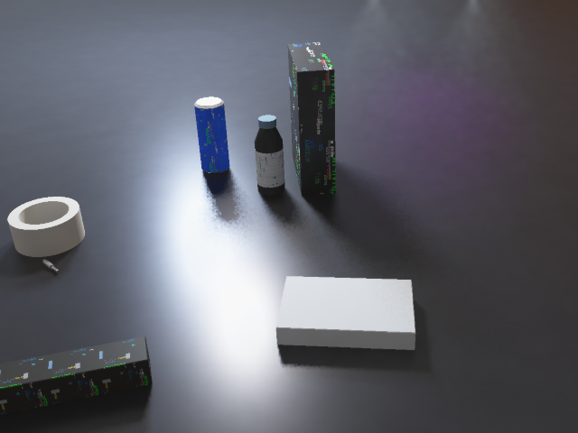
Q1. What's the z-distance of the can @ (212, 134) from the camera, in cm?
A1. 121.8

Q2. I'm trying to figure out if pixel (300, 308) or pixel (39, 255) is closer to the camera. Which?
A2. pixel (300, 308)

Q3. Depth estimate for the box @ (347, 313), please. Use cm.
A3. 83.0

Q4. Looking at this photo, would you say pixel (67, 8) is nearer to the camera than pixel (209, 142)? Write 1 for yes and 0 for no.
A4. 0

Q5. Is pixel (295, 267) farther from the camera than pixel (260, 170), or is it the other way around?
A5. pixel (260, 170)

